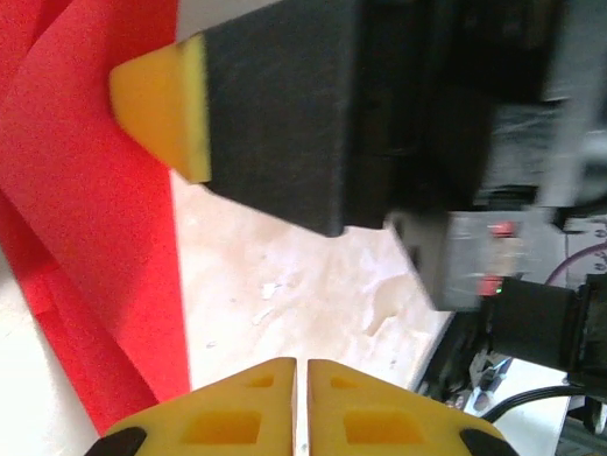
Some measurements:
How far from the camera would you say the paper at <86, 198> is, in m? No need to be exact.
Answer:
0.12 m.
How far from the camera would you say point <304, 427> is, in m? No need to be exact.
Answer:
0.21 m.
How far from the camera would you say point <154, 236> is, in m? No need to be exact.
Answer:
0.14 m.
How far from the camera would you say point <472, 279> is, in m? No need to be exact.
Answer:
0.09 m.
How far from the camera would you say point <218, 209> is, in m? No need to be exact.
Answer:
0.16 m.
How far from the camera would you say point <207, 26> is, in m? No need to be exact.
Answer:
0.15 m.
